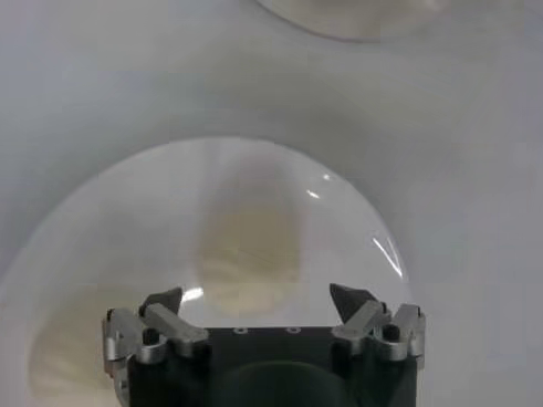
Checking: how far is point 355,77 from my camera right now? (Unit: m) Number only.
0.315
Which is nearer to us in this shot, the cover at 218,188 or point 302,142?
cover at 218,188
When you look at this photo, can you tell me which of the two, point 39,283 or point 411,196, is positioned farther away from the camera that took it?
point 411,196
